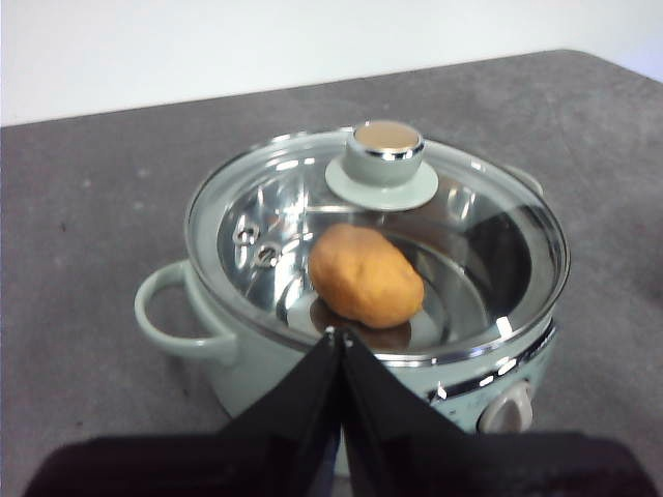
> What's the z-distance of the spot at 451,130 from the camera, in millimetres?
716 millimetres, roughly.
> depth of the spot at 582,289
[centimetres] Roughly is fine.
It's about 46 centimetres away.
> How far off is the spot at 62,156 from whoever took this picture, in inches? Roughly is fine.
The depth is 24 inches.
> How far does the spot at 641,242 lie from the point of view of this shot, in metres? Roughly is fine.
That's 0.53 metres.
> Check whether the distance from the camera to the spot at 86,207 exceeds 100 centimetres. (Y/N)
N.
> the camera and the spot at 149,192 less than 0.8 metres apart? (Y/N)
Y.
